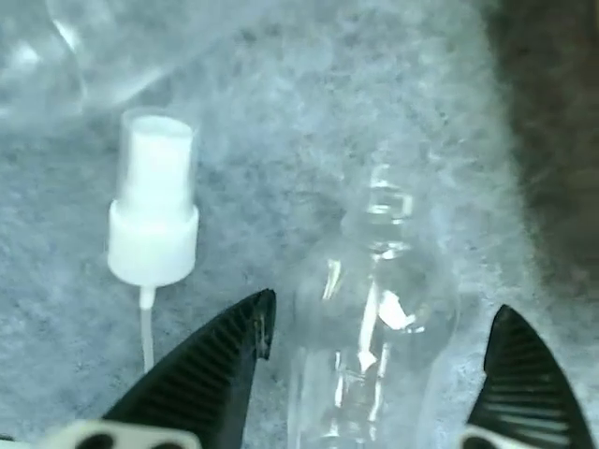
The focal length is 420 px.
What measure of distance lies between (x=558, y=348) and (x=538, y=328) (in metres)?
0.011

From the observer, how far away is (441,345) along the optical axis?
13.6 cm

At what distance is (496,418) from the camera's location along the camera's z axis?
7.9cm

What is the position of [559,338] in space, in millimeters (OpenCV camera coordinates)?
(77, 35, 130)

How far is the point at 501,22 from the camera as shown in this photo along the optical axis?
92 millimetres

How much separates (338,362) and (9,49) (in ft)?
0.416

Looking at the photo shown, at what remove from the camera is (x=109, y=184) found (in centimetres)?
12.2

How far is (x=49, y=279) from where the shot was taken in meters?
0.142

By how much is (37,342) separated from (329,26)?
0.150 meters

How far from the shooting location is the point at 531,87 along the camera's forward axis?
9.7cm

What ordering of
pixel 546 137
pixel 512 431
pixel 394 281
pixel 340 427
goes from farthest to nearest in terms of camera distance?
1. pixel 340 427
2. pixel 394 281
3. pixel 546 137
4. pixel 512 431

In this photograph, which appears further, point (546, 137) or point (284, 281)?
point (284, 281)

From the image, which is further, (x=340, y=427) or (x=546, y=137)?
(x=340, y=427)

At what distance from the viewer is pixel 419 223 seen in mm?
116

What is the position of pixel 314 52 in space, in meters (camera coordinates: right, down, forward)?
(0.001, -0.040, 0.099)

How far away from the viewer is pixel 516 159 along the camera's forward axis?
105mm

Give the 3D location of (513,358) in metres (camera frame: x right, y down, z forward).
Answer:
(0.045, 0.030, 0.093)

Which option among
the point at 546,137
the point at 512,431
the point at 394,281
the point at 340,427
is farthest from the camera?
the point at 340,427

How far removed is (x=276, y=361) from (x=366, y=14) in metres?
0.110

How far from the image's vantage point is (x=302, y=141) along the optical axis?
0.359 ft

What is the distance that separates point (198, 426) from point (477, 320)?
8.8 cm
